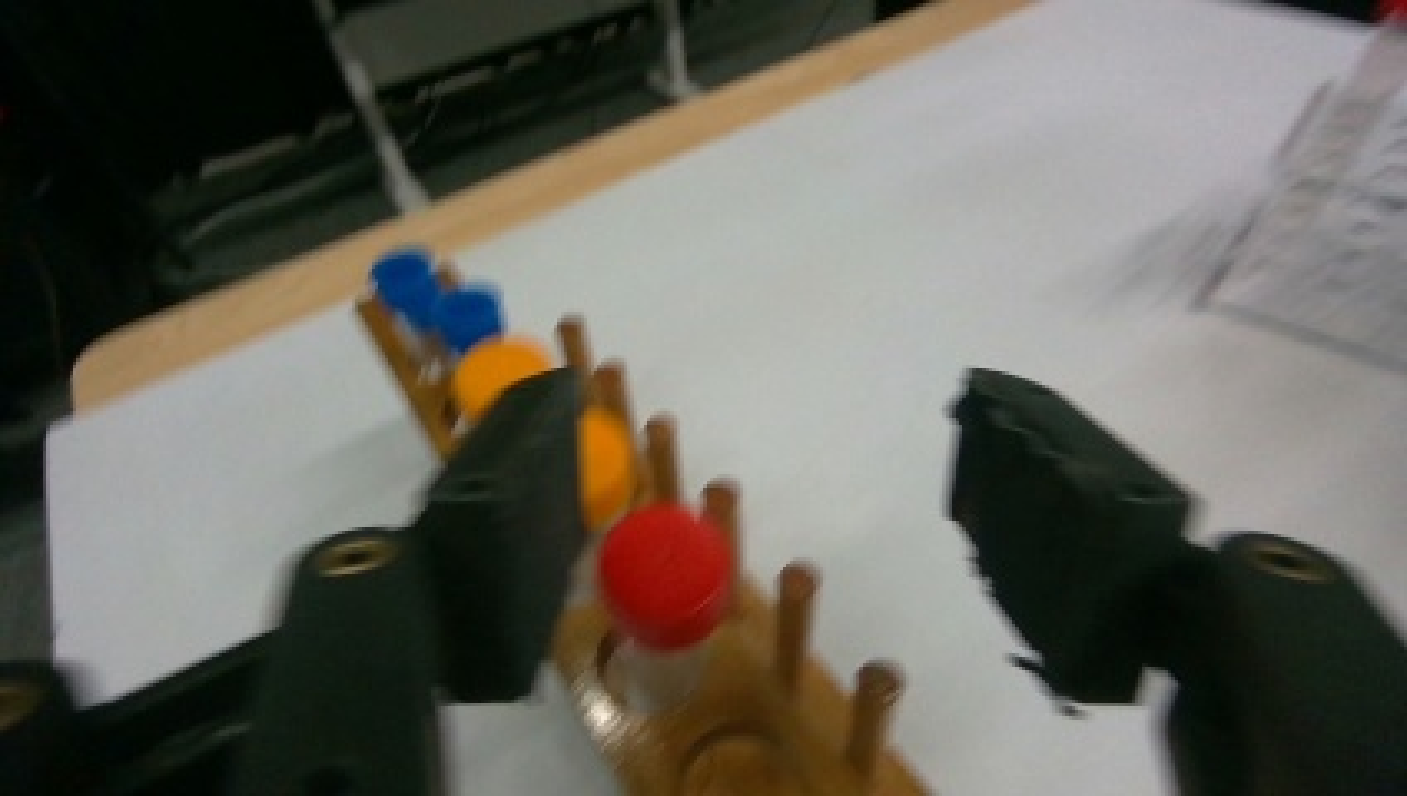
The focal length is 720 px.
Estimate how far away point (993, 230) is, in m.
0.378
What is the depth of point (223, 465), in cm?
31.4
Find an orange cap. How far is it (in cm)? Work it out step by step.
Position in the image: (499, 359)
Edge pixels: (456, 398), (533, 340)
Apparent span = √((533 - 456)² + (398 - 340)²) = 96 px
Real span ≈ 2.0 cm
Depth = focal length · real span / apparent span = 720 · 2.0 / 96 = 15.0 cm
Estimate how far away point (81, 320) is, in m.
1.182
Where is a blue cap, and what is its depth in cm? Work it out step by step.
Position in the image: (466, 306)
Edge pixels: (438, 331), (501, 300)
Apparent span = √((501 - 438)² + (331 - 300)²) = 70 px
Real span ≈ 1.6 cm
Depth = focal length · real span / apparent span = 720 · 1.6 / 70 = 16.5 cm
